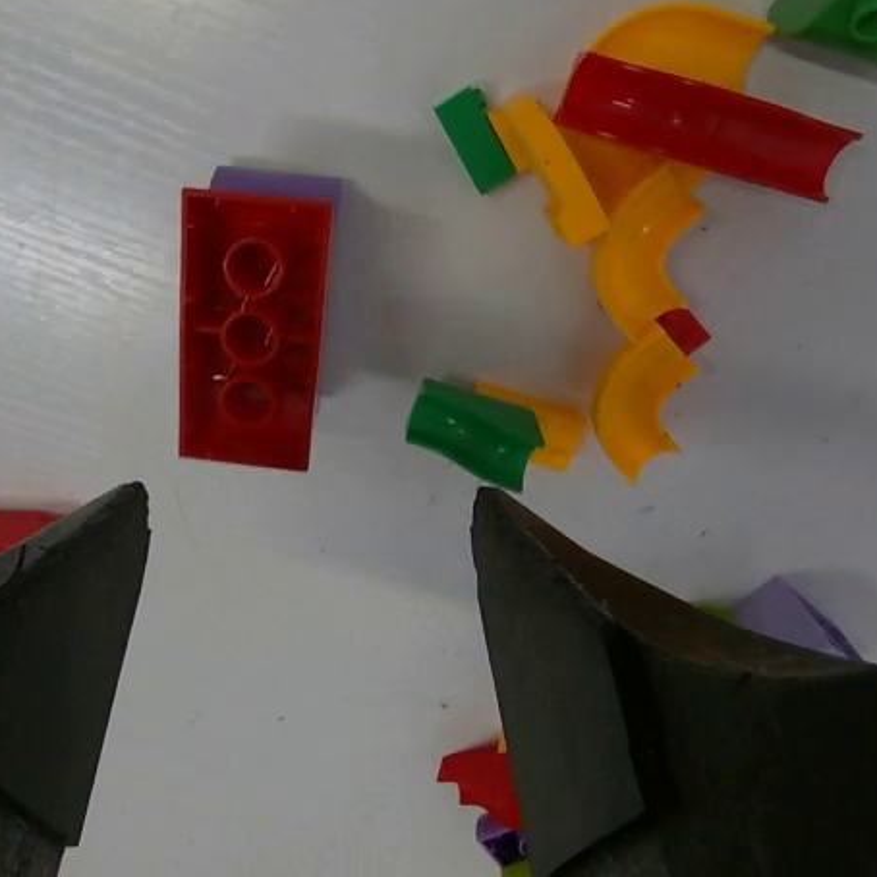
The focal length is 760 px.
Query: Is the statement 'the long red plastic brick at (690, 122) is to the left of the gripper, as the camera sees it' true or false? Format: JSON
Result: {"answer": "false"}
Query: If we want the red lego brick at (252, 250) and the long red plastic brick at (690, 122) less likely to touch, which way should the red lego brick at (252, 250) be nudged sideways in the picture, left or right? Format: JSON
Result: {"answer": "left"}
Query: To put the red lego brick at (252, 250) dead centre, is aiming the camera a bit more to the left the correct fix? Format: JSON
Result: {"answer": "yes"}
